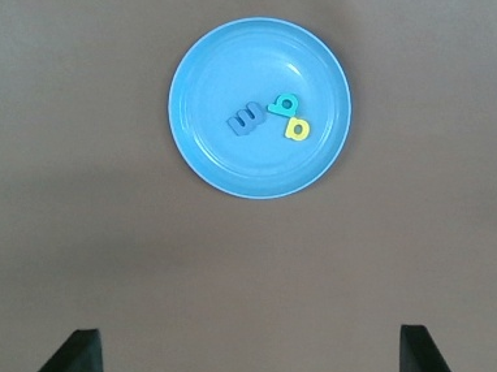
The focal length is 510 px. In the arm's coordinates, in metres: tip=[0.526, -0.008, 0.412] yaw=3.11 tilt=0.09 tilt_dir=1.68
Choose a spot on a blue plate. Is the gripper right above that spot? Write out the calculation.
Blue plate: pixel (250, 61)
Where the gripper would land: (271, 138)
Offset right in the image ≈ -0.022 m
Offset up in the image ≈ 0.086 m
Image right, in the arm's axes = (cos(yaw), sin(yaw)) = (cos(3.11), sin(3.11)) = (-1.000, 0.032)
Image up, in the arm's axes = (-sin(yaw), cos(yaw)) = (-0.032, -1.000)
Move = offset right * image right + offset up * image up = -0.022 * (-1.000, 0.032) + 0.086 * (-0.032, -1.000) = (0.019, -0.087) m
New position = tip + move = (0.526, -0.008) + (0.019, -0.087) = (0.545, -0.095) m
Distance to move = sqrt(0.019^2 + (-0.087)^2) = 0.089 m
Lined up (within 0.02 m)? 0.089 >= 0.02, so no
